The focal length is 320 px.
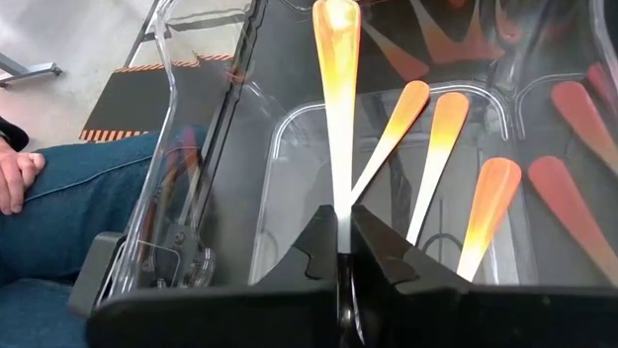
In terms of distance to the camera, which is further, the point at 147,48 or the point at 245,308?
the point at 147,48

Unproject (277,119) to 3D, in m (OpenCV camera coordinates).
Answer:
(-0.025, -0.044, 0.253)

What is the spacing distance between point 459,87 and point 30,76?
2.747 meters

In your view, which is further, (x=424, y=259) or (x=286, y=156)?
(x=286, y=156)

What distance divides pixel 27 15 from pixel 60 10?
47.9 cm

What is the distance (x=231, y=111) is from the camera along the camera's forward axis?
0.270 meters

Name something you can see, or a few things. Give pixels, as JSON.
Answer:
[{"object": "orange-handled spoon", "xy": [334, 103]}]

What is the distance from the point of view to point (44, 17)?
8.015 ft

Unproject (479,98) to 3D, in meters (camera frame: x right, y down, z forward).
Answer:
(0.105, -0.047, 0.195)

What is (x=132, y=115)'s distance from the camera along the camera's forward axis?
1469 mm

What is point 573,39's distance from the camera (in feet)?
0.619

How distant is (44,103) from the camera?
1882 mm

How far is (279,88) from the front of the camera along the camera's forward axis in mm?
261

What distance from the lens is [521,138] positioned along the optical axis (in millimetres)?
176

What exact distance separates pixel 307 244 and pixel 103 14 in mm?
2672

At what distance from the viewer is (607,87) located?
0.167 m

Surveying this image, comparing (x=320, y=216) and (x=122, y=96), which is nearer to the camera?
(x=320, y=216)

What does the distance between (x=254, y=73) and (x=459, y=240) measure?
20.9 cm
